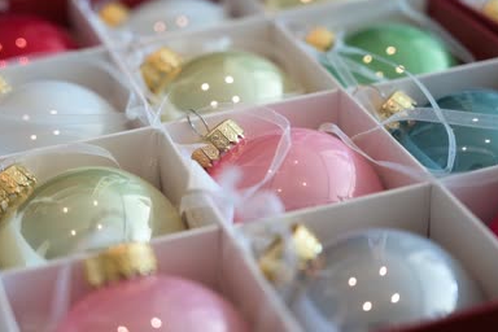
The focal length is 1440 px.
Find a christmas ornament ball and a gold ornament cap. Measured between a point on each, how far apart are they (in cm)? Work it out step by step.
Christmas ornament ball: pixel (302, 169), depth ≈ 48.0 cm
Gold ornament cap: pixel (119, 263), depth ≈ 43.7 cm
Gap across the image ≈ 6.4 cm
Depth gap = 48.0 - 43.7 = 4.3 cm
Distance = √(gap across the image² + depth gap²) = √(6.4² + 4.3²) = 7.7 cm
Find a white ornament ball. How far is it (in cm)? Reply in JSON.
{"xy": [42, 119], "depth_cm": 52.8}
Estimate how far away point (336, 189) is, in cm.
47.9
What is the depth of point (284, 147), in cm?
48.6
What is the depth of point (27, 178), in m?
0.493
